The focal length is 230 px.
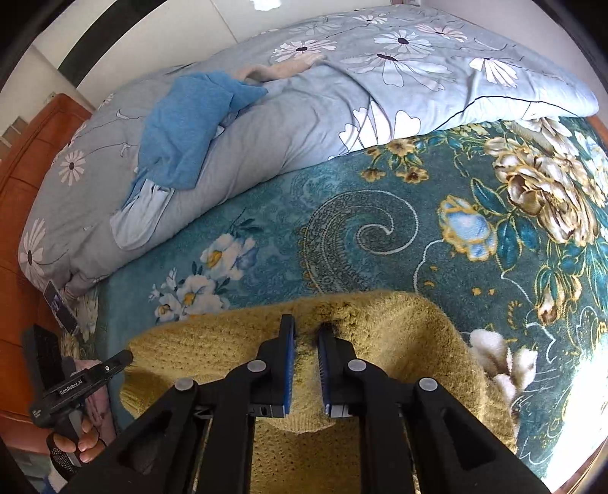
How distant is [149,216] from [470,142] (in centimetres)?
54.2

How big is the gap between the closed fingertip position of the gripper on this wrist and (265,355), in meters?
0.046

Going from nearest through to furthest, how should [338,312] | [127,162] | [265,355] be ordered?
1. [265,355]
2. [338,312]
3. [127,162]

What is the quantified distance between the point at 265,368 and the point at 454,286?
0.220m

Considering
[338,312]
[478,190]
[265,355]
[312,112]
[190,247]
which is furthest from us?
[190,247]

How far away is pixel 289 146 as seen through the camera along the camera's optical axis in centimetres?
30.9

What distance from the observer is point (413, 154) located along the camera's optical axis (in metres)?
0.275

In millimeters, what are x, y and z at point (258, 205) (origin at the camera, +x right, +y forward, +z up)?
(-65, 335, 83)

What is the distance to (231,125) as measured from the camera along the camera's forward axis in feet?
1.186

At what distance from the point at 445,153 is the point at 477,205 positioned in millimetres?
91

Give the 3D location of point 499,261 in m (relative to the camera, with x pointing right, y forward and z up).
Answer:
(0.222, 0.195, 0.000)

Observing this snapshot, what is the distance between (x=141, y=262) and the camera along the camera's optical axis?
40.3 centimetres

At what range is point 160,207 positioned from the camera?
0.353 m

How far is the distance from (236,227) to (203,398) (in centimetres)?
29.7

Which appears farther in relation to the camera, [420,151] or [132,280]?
[132,280]

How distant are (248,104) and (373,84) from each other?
23.3 cm

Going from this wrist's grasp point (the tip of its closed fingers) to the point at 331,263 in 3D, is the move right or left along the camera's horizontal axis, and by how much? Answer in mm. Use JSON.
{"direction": "right", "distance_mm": 32}

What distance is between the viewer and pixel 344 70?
30.1cm

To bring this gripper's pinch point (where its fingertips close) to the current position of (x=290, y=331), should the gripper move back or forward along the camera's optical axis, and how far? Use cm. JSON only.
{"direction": "back", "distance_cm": 2.6}

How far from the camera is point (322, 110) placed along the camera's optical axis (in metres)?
0.307

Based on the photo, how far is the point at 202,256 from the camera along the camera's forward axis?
13.51 inches

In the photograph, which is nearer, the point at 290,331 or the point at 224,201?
the point at 290,331

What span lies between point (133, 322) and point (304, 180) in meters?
0.413

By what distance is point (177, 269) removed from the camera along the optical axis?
1.171ft

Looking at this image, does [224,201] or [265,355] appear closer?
[265,355]

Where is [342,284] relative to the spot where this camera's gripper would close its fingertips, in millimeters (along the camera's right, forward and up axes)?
(42, 125, 10)

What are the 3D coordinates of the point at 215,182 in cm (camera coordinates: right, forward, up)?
(-13.7, 33.2, 12.2)
